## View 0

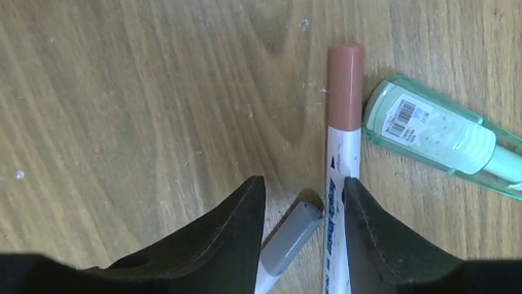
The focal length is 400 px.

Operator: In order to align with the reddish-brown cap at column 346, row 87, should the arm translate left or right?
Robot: right
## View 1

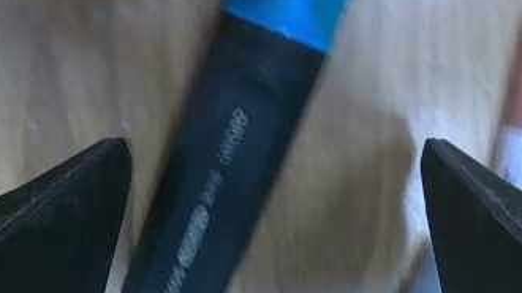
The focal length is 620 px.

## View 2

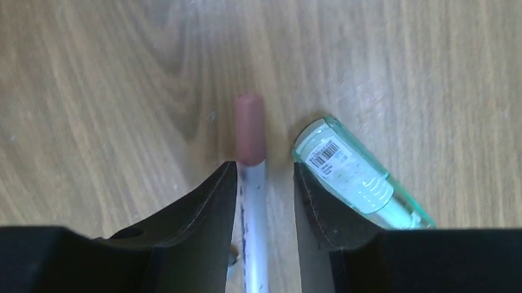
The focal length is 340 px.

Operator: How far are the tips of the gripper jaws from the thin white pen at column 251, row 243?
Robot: 4.2 cm
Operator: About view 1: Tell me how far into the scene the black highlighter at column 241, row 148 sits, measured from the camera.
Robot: 14.5 cm
